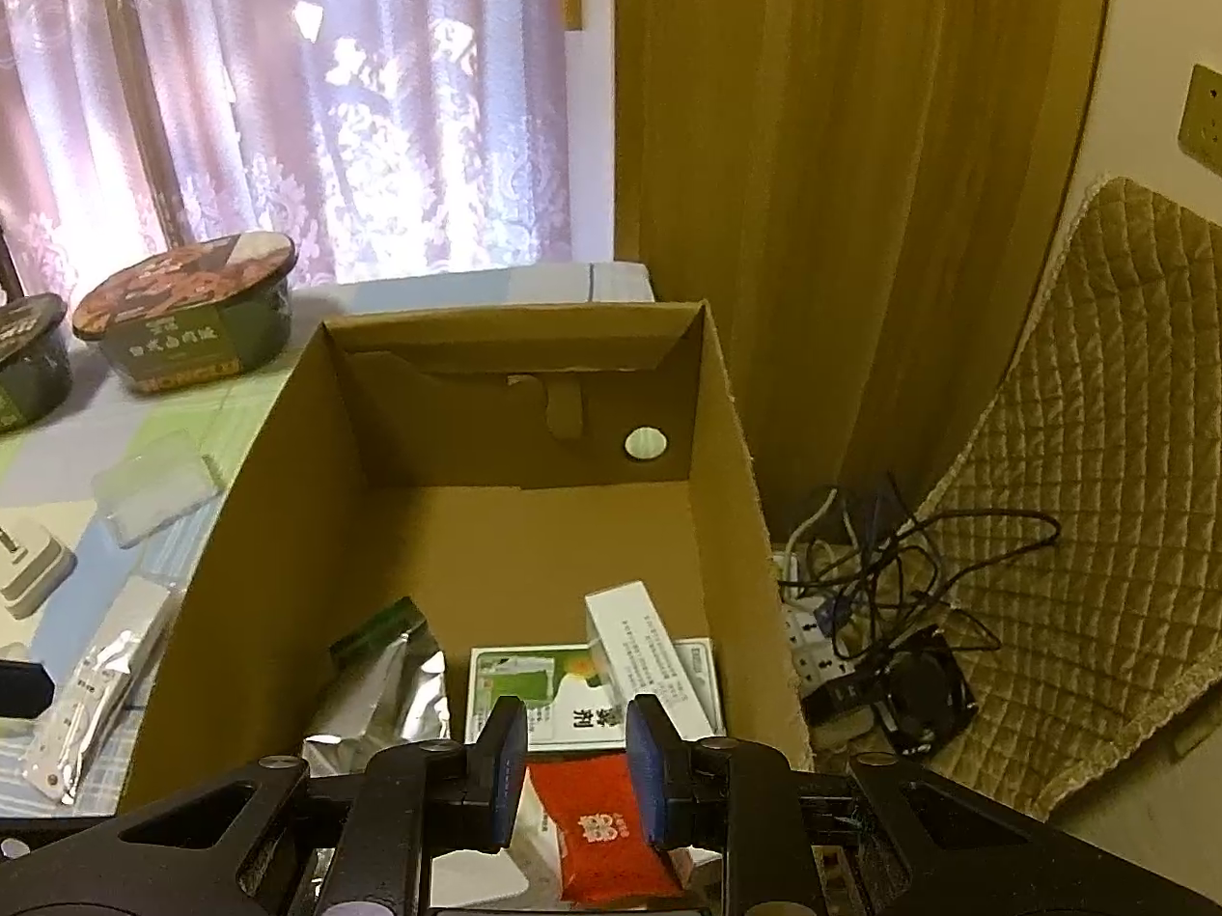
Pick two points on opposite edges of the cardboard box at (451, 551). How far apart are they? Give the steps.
True span ~ 21.0 cm
Edges: (437, 312), (462, 720)
Span in pixels = sqrt((462 - 437)**2 + (720 - 312)**2) = 409 px
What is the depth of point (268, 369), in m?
0.56
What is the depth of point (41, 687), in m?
0.18
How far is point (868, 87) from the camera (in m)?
0.52
